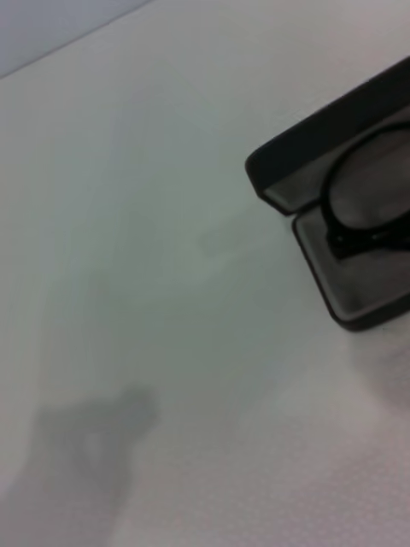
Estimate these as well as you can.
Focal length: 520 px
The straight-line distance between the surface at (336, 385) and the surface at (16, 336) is 22 cm.
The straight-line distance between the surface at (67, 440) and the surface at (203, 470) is 9 cm.
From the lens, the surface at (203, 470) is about 25 cm away.
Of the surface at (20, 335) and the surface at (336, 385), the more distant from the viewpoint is the surface at (20, 335).
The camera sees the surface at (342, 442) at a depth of 23 cm.
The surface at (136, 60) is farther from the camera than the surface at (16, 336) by 7 cm.
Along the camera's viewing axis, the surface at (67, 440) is 29 cm out.
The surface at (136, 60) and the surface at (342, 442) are 33 cm apart.
